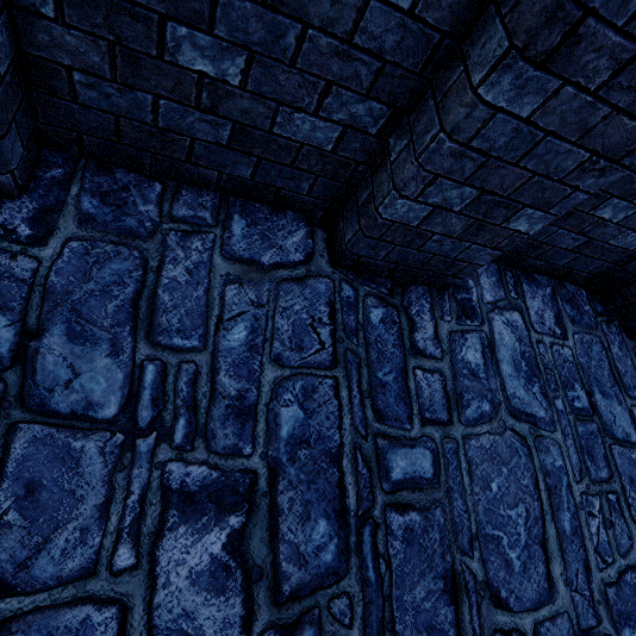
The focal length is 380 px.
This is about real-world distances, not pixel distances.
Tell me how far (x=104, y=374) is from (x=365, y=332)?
1500 millimetres

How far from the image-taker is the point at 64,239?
1951mm

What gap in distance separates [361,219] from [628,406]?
2.91 m

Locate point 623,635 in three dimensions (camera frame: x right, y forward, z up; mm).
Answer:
(1867, 2369, -1942)

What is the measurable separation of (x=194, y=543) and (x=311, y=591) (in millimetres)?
594

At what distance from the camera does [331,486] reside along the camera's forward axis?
2006 mm

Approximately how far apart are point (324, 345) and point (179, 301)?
877mm

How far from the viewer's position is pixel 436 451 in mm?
2349

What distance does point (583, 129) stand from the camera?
1.65m

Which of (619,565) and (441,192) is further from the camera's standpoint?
(619,565)

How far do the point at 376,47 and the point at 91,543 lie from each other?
2.41 meters

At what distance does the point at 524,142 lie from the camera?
170cm

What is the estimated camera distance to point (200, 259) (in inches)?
87.4

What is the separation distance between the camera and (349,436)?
2158 millimetres

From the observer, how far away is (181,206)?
2307 mm

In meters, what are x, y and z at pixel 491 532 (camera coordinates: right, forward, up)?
(1.02, 2.28, -1.27)

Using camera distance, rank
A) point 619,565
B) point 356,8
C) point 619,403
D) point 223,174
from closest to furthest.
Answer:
1. point 356,8
2. point 223,174
3. point 619,565
4. point 619,403

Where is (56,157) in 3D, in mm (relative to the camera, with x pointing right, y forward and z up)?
(-1465, 2106, 896)

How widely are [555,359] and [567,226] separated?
3.47 feet

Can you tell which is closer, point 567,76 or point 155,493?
point 567,76

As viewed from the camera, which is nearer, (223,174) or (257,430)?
(257,430)

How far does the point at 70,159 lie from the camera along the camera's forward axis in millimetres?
2138

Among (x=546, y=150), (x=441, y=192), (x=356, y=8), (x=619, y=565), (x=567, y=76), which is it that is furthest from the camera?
(x=619, y=565)
